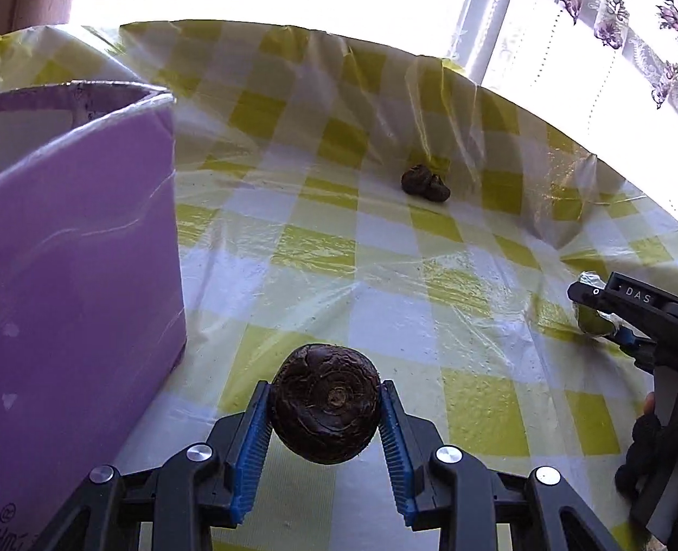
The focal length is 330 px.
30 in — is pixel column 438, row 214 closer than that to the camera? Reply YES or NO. YES.
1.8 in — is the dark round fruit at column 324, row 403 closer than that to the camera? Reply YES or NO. NO.
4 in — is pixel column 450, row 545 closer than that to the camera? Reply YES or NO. YES.
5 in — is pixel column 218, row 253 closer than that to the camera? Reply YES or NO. NO.
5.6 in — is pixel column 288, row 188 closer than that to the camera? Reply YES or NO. NO.
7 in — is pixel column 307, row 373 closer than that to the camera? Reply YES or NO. YES.
